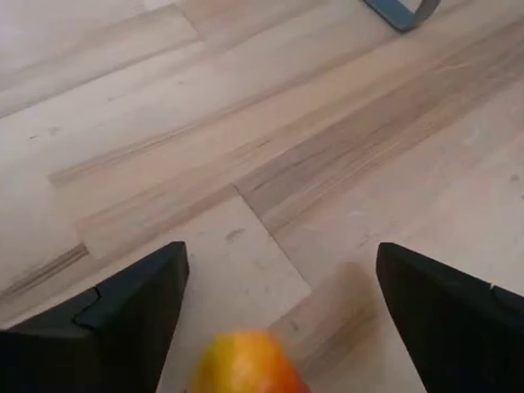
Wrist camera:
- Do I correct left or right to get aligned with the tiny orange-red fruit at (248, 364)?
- Left, that's it.
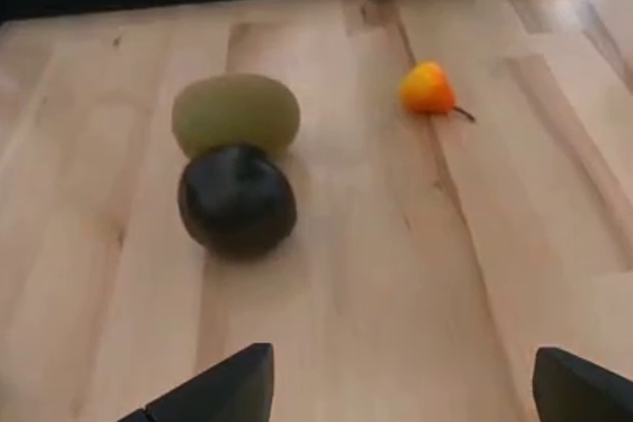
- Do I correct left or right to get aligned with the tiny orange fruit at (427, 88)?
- Right, that's it.
